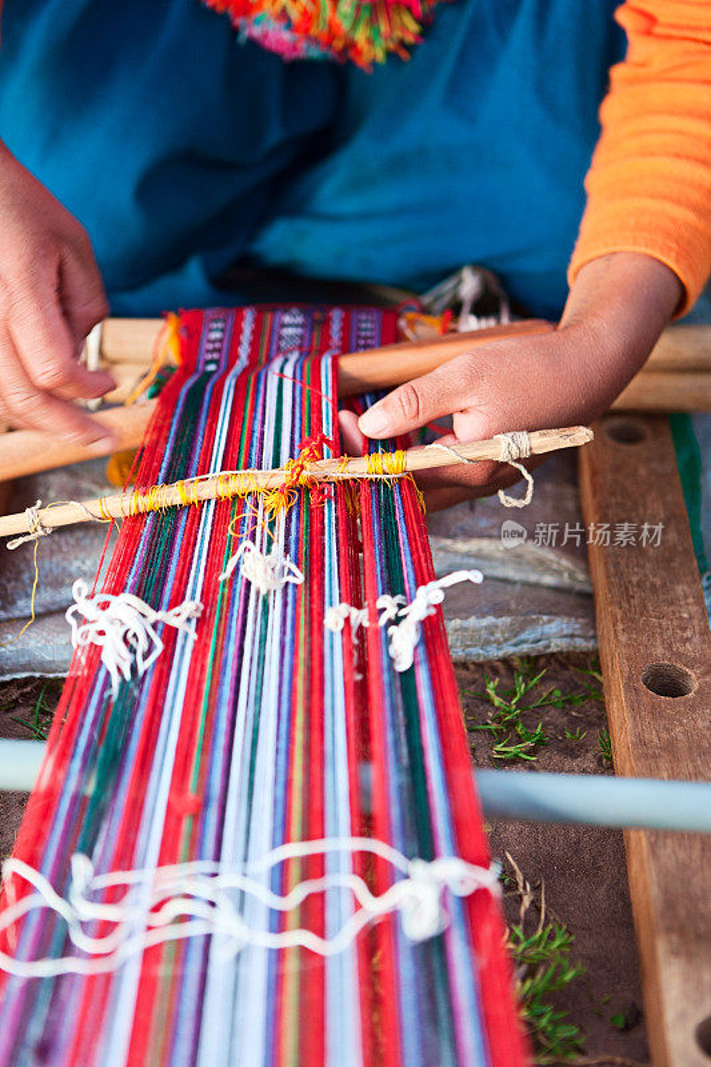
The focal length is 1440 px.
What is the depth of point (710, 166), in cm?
68.7
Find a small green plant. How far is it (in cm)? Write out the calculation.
Pixel: (527, 704)
Opposite edges: (487, 734), (594, 670)
Size in the image = √((594 - 487)² + (734 - 670)²) = 125 px
Actual size ≈ 6.3 cm
Distance from the camera = focal length · actual size / size in the image = 1440 · 6.3 / 125 = 72.6 cm
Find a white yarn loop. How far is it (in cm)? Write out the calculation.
Pixel: (124, 628)
Opposite edges: (67, 620), (194, 636)
Size in the image = √((194 - 67)² + (636 - 620)²) = 128 px
Actual size ≈ 4.9 cm
Distance from the camera = focal length · actual size / size in the image = 1440 · 4.9 / 128 = 55.1 cm
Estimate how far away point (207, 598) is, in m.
0.583
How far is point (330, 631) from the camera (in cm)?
56.3
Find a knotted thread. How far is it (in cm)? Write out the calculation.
Pixel: (402, 614)
Opposite edges: (334, 632), (483, 579)
Size in the image = √((483 - 334)² + (632 - 579)²) = 158 px
Actual size ≈ 6.1 cm
Distance from the camera = focal length · actual size / size in the image = 1440 · 6.1 / 158 = 55.6 cm
